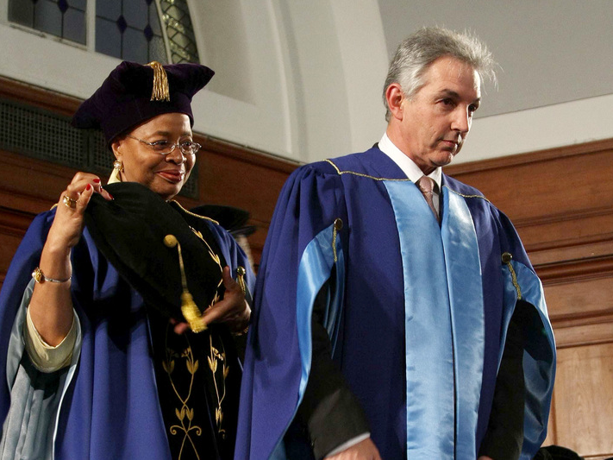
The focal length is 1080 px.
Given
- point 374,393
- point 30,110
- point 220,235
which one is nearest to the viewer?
point 374,393

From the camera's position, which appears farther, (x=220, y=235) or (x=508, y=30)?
(x=508, y=30)

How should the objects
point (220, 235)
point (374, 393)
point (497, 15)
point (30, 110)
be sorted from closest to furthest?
point (374, 393)
point (220, 235)
point (30, 110)
point (497, 15)

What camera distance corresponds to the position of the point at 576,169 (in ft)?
20.9

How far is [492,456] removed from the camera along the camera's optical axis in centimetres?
262

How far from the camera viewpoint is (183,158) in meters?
3.20

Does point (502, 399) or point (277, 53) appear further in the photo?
point (277, 53)

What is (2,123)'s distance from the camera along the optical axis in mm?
5426

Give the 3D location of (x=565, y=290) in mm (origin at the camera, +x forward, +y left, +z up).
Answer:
(6324, -1515, -353)

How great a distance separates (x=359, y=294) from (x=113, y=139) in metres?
1.08

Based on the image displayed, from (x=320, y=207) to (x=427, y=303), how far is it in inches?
13.7

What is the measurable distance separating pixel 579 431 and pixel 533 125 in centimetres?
184

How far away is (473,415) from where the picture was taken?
256cm

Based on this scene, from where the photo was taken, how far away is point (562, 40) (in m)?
6.50

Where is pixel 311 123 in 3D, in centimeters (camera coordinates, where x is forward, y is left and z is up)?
(704, -3, 69)

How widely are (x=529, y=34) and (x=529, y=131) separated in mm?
591

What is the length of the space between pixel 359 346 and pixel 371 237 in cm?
28

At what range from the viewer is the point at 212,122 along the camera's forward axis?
21.2 ft

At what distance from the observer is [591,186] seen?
6.30 meters

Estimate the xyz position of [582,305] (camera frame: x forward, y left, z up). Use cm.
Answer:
(626, -160, -43)

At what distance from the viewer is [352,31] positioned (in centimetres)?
709

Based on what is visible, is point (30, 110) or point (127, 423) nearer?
point (127, 423)

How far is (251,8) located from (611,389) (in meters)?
3.26
